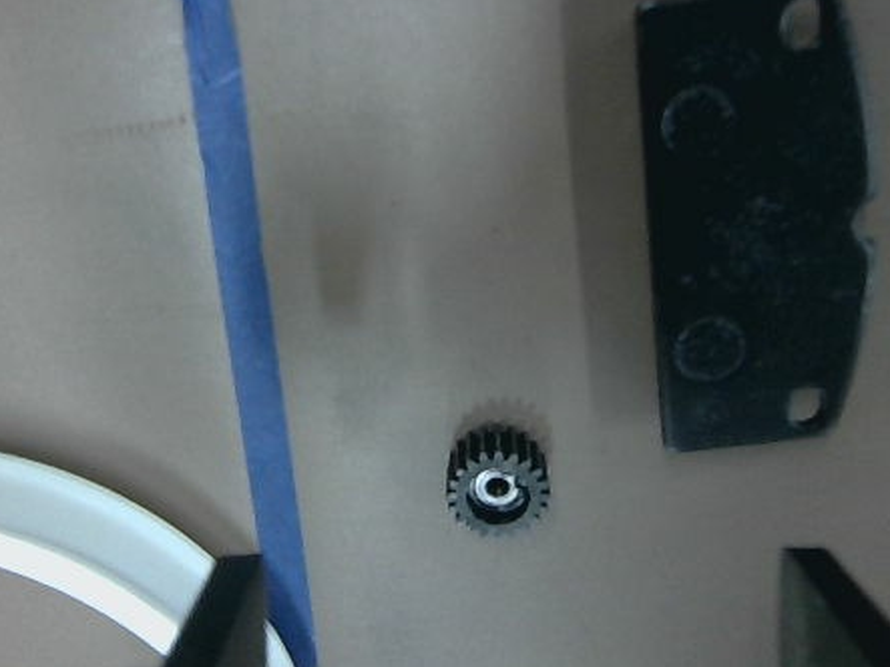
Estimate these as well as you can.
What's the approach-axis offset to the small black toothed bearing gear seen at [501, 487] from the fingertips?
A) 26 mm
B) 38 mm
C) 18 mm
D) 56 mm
B

